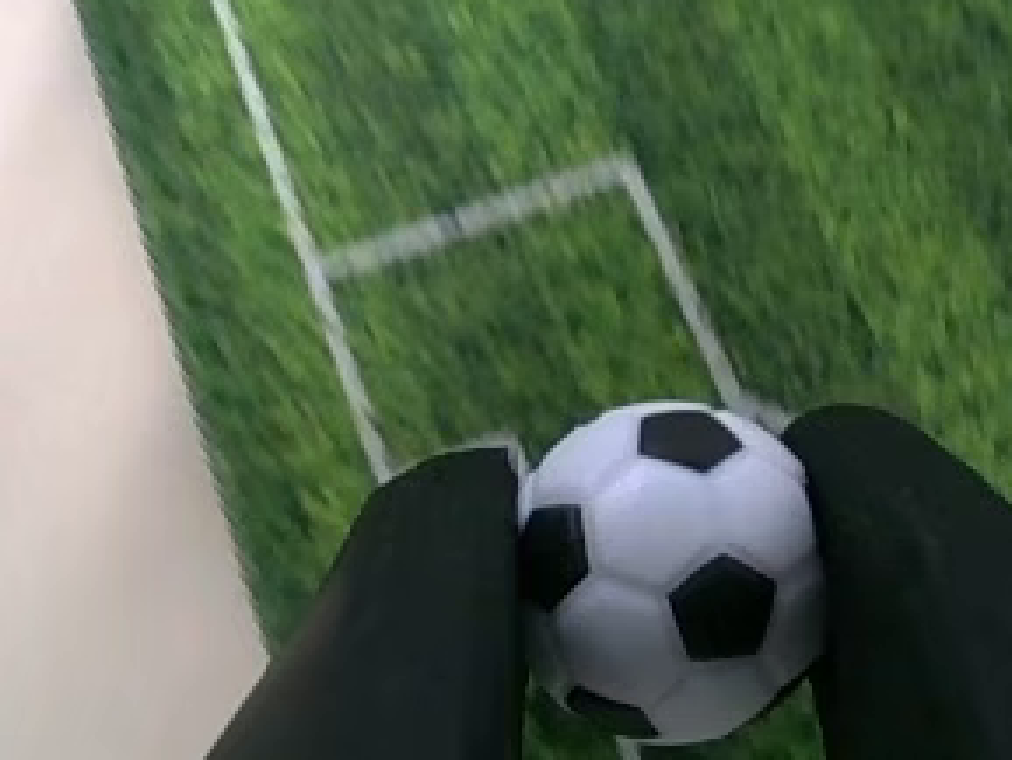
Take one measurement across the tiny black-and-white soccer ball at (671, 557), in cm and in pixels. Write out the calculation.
True span ~ 2.3 cm
Edge pixels: (661, 406), (684, 745)
Span in the image = sqrt((684 - 661)**2 + (745 - 406)**2) = 340 px
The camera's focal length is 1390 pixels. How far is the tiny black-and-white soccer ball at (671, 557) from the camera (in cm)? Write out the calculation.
Distance = focal length * true span / span in the image = 1390 * 2.3 / 340 = 9.4 cm
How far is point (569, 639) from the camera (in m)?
0.089
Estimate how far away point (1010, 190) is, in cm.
13.9
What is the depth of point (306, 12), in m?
0.149
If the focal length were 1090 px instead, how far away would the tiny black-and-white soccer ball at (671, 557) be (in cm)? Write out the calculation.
Distance = focal length * true span / span in the image = 1090 * 2.3 / 340 = 7.4 cm
